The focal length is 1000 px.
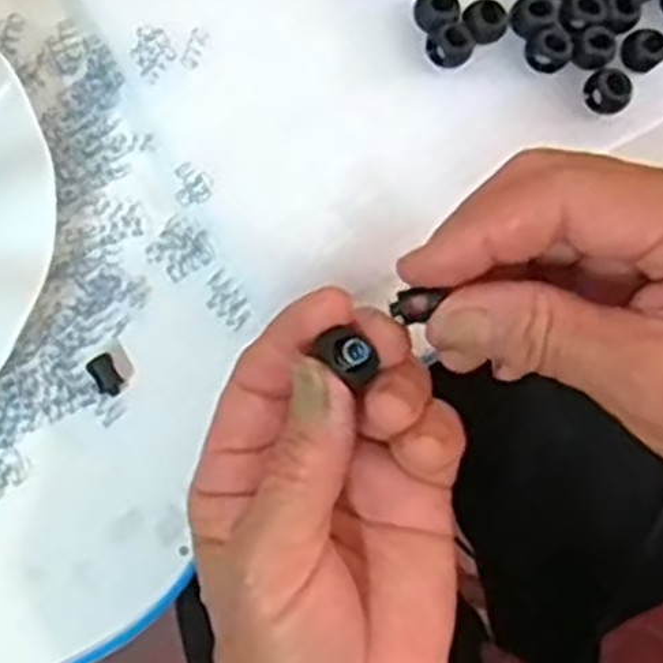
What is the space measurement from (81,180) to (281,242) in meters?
0.08

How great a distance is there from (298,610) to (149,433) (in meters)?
0.10

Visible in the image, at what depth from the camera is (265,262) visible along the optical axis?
0.37 meters

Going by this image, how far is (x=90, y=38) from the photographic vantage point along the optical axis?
37.6cm

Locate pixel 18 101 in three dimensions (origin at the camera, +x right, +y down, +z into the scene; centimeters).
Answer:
(-11.3, -8.3, 34.4)

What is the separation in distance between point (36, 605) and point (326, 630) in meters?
0.11

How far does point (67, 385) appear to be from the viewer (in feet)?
1.13

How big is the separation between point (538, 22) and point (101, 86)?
0.573ft

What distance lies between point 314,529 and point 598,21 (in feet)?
0.82

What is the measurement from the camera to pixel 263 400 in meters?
0.30

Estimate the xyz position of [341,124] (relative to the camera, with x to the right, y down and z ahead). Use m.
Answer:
(0.003, -0.081, 0.389)

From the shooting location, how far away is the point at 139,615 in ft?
1.11

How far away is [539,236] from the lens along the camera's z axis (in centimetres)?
26.6

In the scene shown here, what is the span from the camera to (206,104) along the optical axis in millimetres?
377

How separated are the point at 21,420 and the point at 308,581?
0.403ft

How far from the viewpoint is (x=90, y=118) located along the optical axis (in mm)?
369

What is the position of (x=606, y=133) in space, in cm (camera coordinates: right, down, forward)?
(10.7, -7.9, 41.1)

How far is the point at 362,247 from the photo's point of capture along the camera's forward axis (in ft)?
1.25
